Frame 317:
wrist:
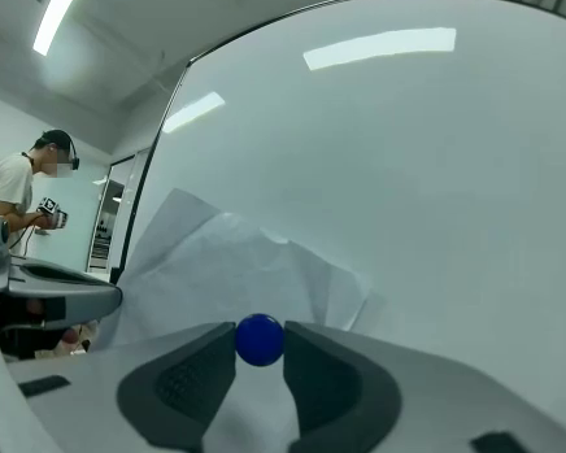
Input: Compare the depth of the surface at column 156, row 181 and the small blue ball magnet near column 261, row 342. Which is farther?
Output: The surface at column 156, row 181
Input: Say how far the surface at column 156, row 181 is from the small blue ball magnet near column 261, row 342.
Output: 35.2 cm
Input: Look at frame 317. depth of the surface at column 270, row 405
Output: 14.8 cm
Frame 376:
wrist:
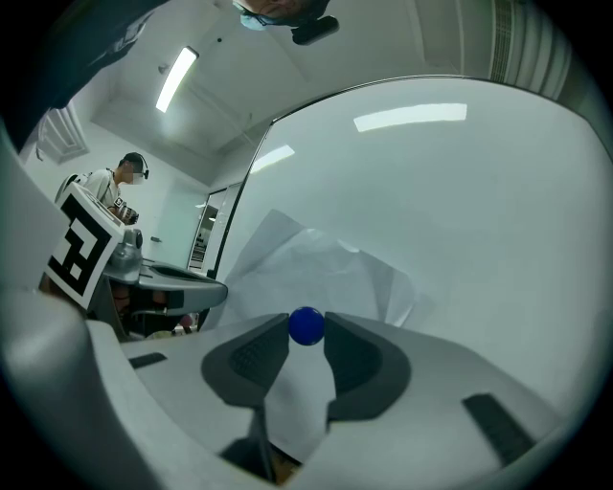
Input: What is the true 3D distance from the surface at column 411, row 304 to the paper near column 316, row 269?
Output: 12.7 cm
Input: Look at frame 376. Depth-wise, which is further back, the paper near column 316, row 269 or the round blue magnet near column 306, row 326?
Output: The paper
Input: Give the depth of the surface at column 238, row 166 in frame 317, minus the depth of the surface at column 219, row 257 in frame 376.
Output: -11.9 cm
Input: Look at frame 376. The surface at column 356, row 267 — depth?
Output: 17.8 cm
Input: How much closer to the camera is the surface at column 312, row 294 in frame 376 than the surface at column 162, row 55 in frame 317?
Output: 166.6 cm
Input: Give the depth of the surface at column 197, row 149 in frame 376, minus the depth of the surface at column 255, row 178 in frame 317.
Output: 271.5 cm
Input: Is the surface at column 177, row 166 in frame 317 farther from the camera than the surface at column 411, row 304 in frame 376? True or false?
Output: True
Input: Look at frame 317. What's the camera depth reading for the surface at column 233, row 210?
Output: 22.8 cm
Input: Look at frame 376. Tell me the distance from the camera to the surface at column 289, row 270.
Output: 21.9 cm
